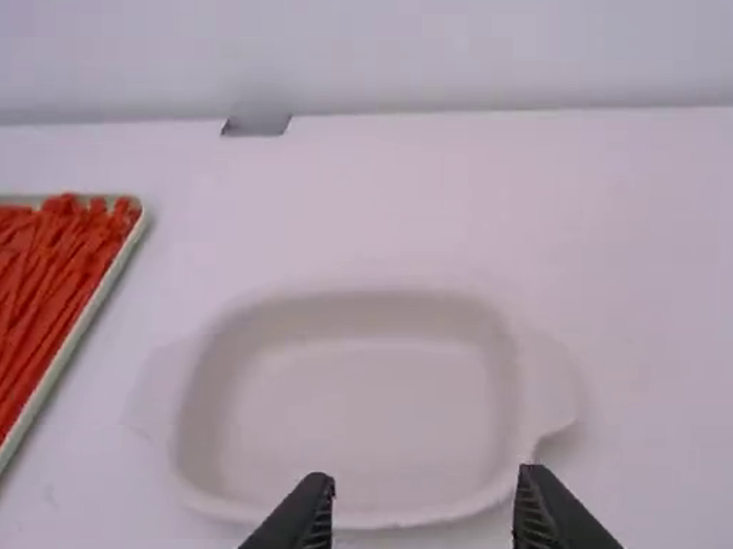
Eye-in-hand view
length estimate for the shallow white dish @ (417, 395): 21.0 cm
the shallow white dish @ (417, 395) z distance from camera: 33.2 cm
